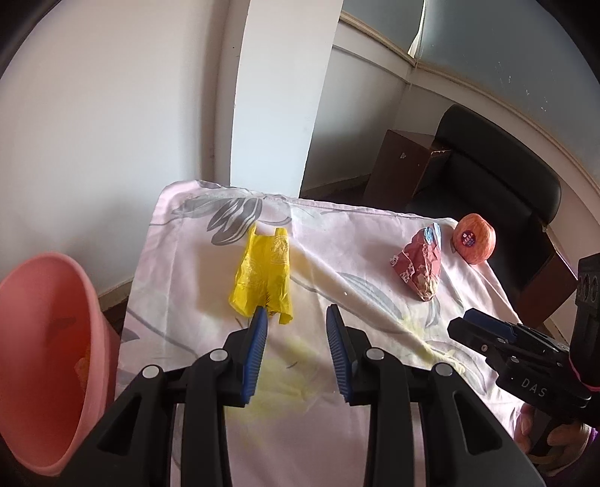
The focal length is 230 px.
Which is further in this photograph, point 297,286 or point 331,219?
point 331,219

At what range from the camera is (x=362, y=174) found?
1.50 m

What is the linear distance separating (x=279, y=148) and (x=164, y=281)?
1.720 ft

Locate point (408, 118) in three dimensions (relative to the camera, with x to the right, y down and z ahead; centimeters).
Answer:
(73.5, -91.2, 122.1)

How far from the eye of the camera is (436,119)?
1.08 metres

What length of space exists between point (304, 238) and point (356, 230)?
0.07m

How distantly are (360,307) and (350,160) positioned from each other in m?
1.27

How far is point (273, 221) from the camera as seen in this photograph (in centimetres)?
26.8

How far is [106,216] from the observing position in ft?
1.46

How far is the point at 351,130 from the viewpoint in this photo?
3.677 ft

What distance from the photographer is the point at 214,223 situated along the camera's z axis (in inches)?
10.23

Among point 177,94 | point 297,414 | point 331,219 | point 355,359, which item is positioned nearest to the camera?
point 355,359

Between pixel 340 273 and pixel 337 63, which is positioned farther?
pixel 337 63

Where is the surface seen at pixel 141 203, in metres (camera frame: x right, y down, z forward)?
(-0.426, -0.139, 0.513)

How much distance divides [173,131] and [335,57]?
73.7 centimetres

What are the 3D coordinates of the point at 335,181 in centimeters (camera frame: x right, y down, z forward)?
(22.3, -44.5, 134.0)

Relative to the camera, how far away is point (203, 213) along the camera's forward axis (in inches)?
10.39

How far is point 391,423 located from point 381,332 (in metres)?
0.17

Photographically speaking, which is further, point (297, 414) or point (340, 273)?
point (340, 273)

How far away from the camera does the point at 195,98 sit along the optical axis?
1.413 feet

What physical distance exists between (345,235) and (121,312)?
2.524 feet

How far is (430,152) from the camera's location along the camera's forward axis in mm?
605

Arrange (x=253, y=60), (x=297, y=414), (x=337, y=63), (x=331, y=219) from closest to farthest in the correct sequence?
(x=297, y=414), (x=331, y=219), (x=253, y=60), (x=337, y=63)
